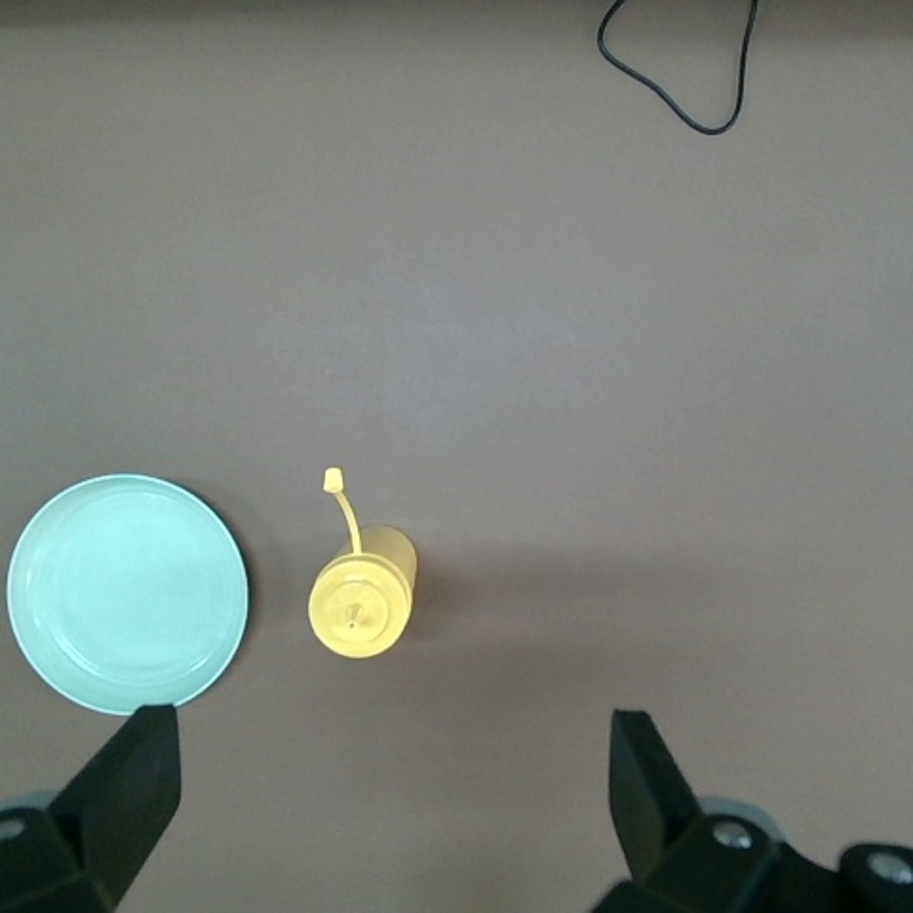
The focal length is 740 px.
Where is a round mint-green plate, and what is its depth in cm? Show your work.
Location: (126, 588)
Edge pixels: (8, 594), (246, 594)
Span in pixels = 246 - 8 = 238 px
Actual span ≈ 19.5 cm
Distance from the camera = focal length · actual span / span in pixels = 740 · 19.5 / 238 = 60.6 cm
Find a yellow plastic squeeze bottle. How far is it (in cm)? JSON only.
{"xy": [362, 590], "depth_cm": 44.2}
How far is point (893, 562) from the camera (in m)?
0.608
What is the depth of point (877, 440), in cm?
60.5
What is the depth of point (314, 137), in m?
0.605
